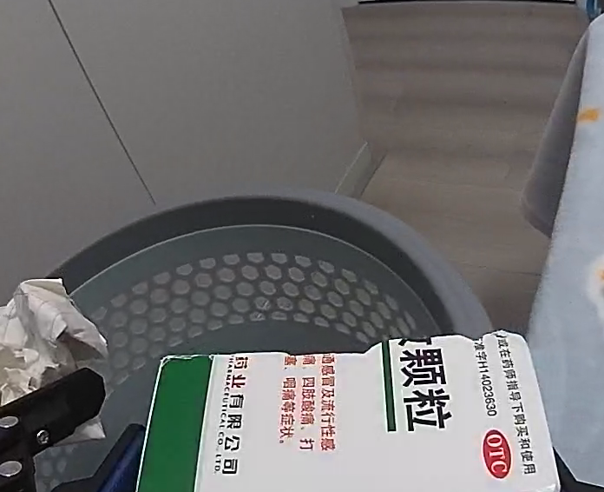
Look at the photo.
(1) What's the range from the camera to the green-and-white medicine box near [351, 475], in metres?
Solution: 0.087 m.
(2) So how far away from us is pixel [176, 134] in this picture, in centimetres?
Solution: Maybe 59.5 cm.
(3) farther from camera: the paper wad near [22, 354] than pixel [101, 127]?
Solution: nope
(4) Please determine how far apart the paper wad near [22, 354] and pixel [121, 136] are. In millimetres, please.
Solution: Somewhere around 386 mm.
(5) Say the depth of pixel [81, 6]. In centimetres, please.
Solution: Close to 44.6 cm.
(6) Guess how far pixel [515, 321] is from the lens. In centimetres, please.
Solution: The camera is 72.7 cm from pixel [515, 321].
